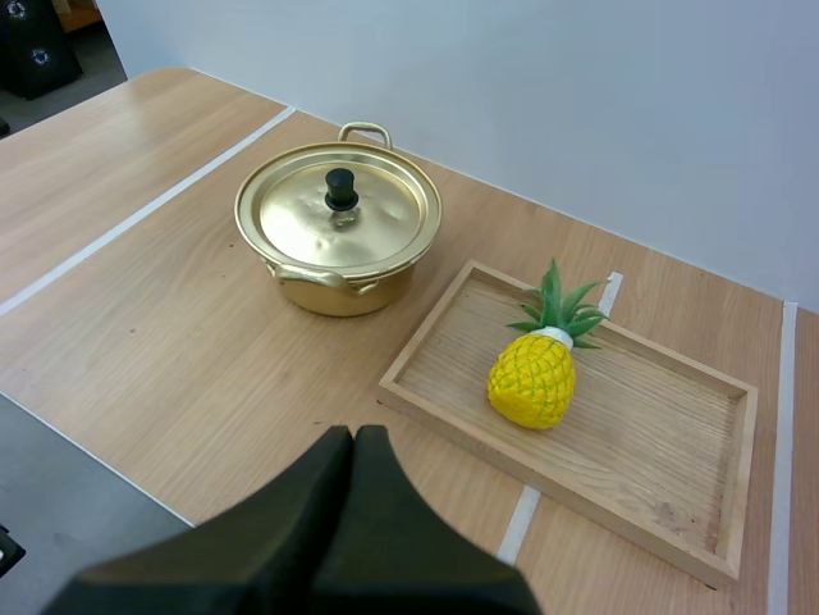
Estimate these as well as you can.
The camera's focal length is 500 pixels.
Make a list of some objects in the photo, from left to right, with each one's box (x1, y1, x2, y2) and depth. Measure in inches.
- gold metal pot: [235, 123, 443, 316], 15.7 in
- wooden tray: [379, 261, 758, 587], 14.7 in
- yellow toy pineapple: [488, 259, 607, 429], 13.1 in

